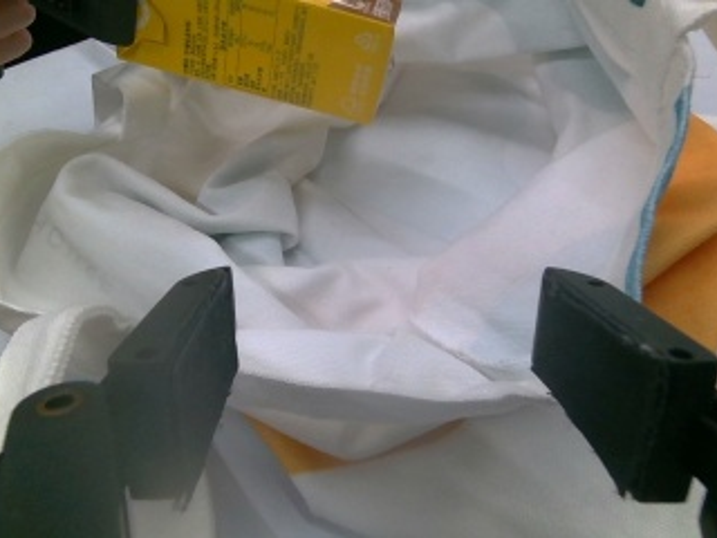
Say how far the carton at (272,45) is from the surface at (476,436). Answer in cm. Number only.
15.7
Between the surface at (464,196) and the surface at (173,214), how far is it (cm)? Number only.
13.6
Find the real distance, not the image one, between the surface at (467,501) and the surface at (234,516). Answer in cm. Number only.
7.7
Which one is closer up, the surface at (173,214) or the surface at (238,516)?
surface at (238,516)
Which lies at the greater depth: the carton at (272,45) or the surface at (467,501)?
carton at (272,45)
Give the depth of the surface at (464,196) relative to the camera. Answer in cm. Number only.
24.0
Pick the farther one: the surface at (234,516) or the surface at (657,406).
surface at (234,516)
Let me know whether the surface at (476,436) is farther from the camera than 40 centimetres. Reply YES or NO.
NO.
